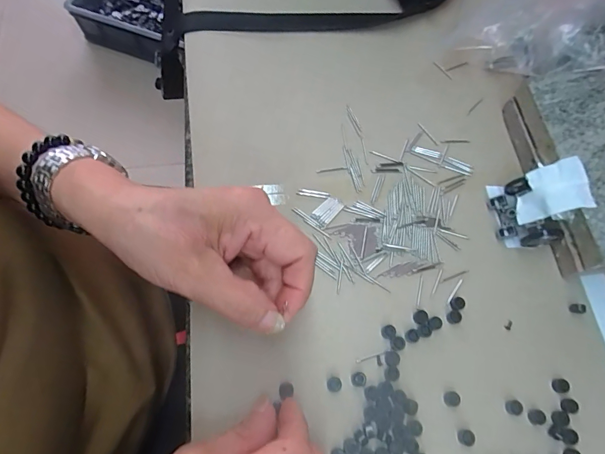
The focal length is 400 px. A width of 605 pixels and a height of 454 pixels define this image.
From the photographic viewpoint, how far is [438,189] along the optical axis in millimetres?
306

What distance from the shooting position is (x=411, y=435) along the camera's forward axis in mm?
238

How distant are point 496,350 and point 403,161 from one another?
0.152 metres

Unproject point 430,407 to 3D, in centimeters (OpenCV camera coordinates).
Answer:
(8.0, 11.2, 24.6)

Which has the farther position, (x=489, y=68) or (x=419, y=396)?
(x=489, y=68)

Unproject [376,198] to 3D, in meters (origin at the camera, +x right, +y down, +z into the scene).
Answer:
(0.056, -0.021, 0.299)

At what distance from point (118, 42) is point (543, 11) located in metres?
1.192

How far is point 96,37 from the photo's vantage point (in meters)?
1.188

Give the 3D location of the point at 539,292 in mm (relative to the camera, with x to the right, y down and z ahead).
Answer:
(168, 46, 279)

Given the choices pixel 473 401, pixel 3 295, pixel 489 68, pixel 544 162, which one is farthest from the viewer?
pixel 489 68

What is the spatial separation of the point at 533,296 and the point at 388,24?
26.5 centimetres

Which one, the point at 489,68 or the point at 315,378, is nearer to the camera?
the point at 315,378

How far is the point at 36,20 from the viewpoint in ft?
5.409

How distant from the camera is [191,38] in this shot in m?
0.362

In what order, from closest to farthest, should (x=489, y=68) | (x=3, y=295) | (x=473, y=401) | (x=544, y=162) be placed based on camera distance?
(x=3, y=295)
(x=473, y=401)
(x=544, y=162)
(x=489, y=68)

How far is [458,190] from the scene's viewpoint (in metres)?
0.304

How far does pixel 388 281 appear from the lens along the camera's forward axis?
0.277m

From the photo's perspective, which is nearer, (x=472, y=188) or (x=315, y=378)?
(x=315, y=378)

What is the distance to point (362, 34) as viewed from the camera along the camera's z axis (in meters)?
0.359

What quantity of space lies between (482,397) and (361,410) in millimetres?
79

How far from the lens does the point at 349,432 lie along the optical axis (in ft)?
0.785

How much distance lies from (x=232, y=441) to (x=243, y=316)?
0.069 meters

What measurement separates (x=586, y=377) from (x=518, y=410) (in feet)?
0.186
